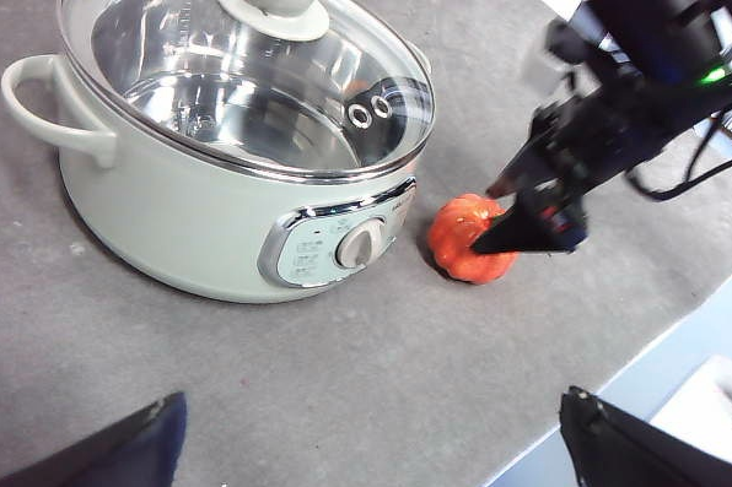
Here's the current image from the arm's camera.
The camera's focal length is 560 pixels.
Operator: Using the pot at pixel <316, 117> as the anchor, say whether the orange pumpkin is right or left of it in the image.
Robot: right
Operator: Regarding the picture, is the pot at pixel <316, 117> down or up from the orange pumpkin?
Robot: up
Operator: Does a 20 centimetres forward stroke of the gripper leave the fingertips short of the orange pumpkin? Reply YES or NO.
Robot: YES.
